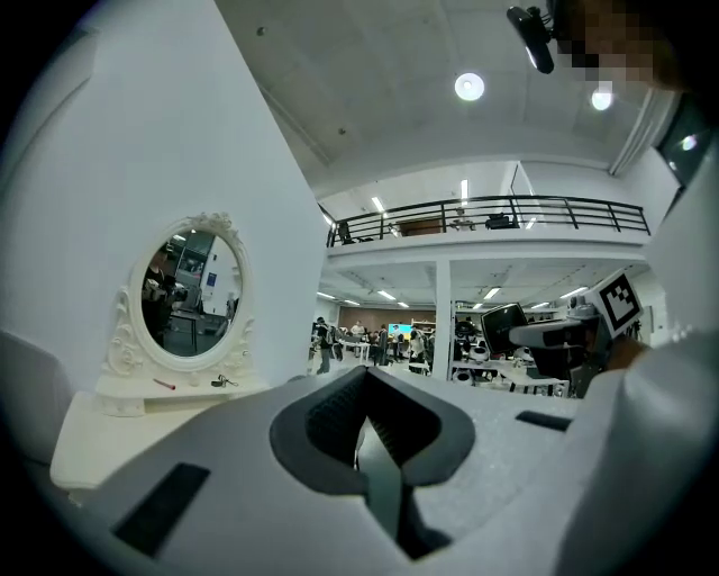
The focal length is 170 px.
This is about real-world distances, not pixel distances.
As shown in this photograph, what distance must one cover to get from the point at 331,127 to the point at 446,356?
5.426 metres

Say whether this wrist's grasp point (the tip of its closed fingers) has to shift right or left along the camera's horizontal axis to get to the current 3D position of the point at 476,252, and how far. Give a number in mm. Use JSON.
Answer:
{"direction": "right", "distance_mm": 1834}

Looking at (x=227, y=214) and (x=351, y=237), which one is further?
(x=351, y=237)

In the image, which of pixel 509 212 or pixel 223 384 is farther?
pixel 509 212

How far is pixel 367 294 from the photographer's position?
5524 mm

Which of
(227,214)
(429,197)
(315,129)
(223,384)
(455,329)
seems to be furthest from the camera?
(429,197)

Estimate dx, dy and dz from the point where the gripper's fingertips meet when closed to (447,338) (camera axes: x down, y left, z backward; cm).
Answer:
(73.5, -128.2, -219.9)

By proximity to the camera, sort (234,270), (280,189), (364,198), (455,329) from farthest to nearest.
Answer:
1. (364,198)
2. (455,329)
3. (280,189)
4. (234,270)

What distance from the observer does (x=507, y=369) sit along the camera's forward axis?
1.602 m

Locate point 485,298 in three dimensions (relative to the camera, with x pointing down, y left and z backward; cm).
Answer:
(38.7, -356.7, -421.1)

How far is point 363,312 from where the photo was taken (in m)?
6.121

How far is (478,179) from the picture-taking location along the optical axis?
3742 millimetres

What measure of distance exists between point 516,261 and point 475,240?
0.830 m

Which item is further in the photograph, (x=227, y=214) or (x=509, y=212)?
(x=509, y=212)

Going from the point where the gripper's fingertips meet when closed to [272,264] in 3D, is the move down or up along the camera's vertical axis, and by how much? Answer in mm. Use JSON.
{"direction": "up", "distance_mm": 172}

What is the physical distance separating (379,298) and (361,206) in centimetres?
335.1

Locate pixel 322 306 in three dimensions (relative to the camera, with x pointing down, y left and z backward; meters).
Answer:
(0.713, 1.266, -5.547)

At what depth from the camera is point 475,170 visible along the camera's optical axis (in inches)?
138.07

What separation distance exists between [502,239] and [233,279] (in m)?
3.238

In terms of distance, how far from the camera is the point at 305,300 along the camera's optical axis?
120.1 cm

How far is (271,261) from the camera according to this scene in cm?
91.8

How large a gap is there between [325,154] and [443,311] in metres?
4.913

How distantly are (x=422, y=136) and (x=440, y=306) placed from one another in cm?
371.8

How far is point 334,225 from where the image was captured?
4100 millimetres

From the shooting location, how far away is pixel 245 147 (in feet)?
2.227

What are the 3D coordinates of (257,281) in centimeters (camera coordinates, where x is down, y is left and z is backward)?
(-1.8, 55.9, -83.8)

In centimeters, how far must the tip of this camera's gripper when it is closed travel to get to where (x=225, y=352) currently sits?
88.7
